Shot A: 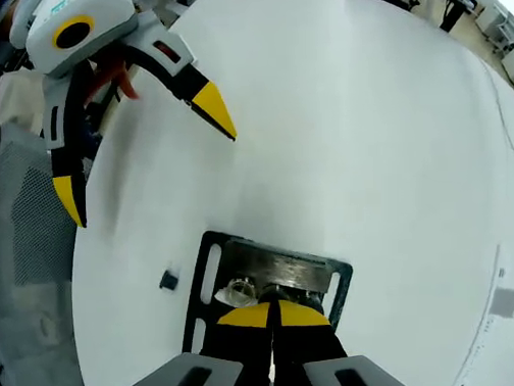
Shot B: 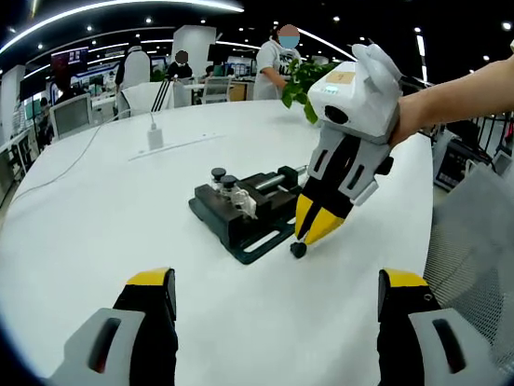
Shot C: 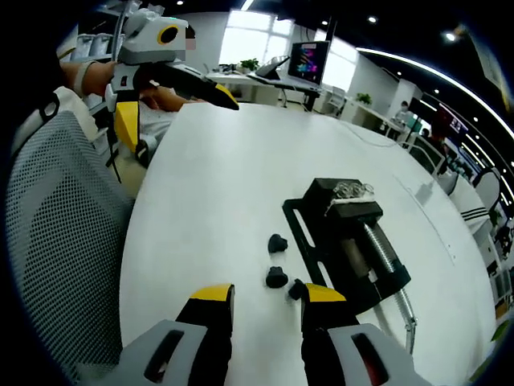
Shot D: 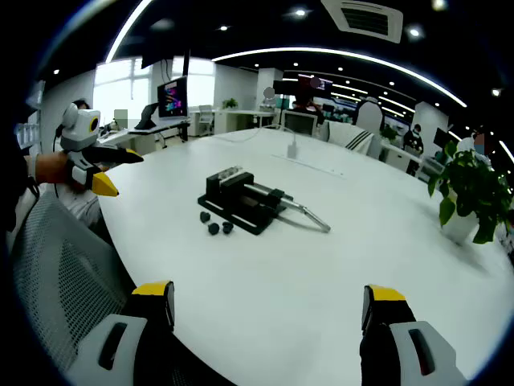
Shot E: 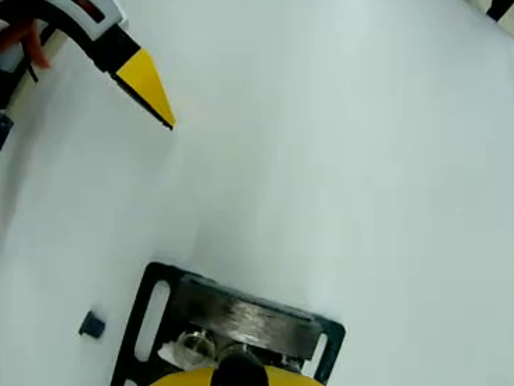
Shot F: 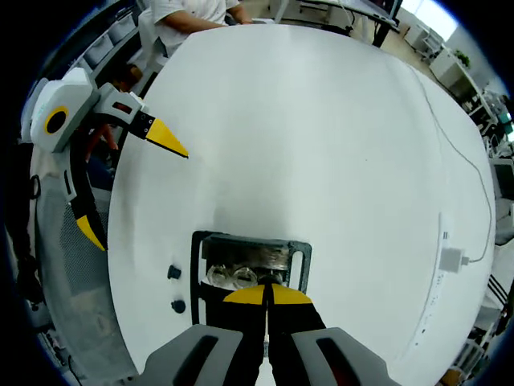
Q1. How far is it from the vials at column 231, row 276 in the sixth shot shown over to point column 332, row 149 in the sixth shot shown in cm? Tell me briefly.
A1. Roughly 18.6 cm in a straight line.

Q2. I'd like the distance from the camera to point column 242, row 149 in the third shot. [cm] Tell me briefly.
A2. Depth: 29.0 cm.

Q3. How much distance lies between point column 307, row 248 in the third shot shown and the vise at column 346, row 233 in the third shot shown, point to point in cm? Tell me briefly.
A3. Estimated: 4.5 cm.

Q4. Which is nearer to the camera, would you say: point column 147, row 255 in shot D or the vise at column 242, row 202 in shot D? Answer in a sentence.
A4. That would be point column 147, row 255 in shot D.

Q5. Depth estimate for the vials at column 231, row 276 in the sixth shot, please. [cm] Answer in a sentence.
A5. I'd estimate 13.6 cm.

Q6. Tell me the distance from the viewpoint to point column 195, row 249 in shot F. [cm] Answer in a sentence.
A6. It's about 18.4 cm away.

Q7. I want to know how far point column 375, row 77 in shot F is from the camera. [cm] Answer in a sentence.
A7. It's 21.7 cm away.

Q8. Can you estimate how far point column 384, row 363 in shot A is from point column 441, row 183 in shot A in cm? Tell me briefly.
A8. Just about 21.3 cm.

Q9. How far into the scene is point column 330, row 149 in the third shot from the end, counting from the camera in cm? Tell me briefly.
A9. About 88.3 cm.

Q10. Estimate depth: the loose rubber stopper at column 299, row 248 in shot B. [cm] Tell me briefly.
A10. Close to 21.1 cm.

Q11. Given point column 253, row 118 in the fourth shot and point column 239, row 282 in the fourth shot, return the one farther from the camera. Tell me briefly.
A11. Point column 253, row 118 in the fourth shot, by depth.

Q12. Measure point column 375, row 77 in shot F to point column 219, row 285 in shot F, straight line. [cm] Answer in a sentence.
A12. The distance is about 42.4 cm.

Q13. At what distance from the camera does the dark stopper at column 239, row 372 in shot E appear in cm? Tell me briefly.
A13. Roughly 10.8 cm.

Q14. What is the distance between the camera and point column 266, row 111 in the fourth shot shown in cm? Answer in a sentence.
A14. The depth is 415.5 cm.

